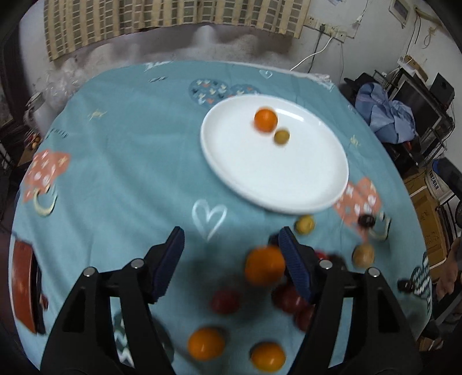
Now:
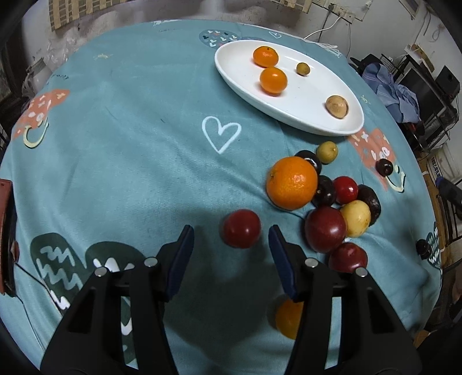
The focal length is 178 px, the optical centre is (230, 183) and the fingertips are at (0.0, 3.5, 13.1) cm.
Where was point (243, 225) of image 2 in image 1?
[224, 303]
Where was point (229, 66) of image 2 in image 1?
[215, 140]
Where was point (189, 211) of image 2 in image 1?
[185, 288]
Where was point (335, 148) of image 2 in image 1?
[311, 223]
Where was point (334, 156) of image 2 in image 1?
[311, 229]
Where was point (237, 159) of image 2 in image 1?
[222, 245]
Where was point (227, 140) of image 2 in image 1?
[214, 225]
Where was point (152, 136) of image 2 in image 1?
[150, 223]
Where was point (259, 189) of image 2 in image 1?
[239, 270]
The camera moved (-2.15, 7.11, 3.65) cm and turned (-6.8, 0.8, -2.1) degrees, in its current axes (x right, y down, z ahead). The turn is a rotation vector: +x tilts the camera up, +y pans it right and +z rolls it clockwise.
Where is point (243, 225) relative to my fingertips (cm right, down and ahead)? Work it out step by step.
Same point in image 1: (224, 303)
Lens distortion: too large to triangulate
Depth by eye ≈ 12.4 cm
Right of the camera = (x - centre x) · depth / focal length = (243 - 230) · 12.4 / 178 = 0.9 cm
Down from the camera = (y - centre y) · depth / focal length = (225 - 183) · 12.4 / 178 = 2.9 cm
Offset = (right, down, depth) - fingertips = (0.9, 2.9, 12.4) - (0.0, 3.5, 13.1) = (0.9, -0.6, -0.7) cm
Between the fingers? yes
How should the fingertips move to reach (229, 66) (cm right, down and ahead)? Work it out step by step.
Same point in image 1: (215, 140)
Lens distortion: too large to triangulate
Depth by eye ≈ 22.9 cm
Right of the camera ≈ -0.1 cm
Down from the camera ≈ -17.8 cm
Offset = (right, down, depth) - fingertips = (-0.1, -17.8, 22.9) - (0.0, 3.5, 13.1) = (-0.1, -21.3, 9.8) cm
Between the fingers? no
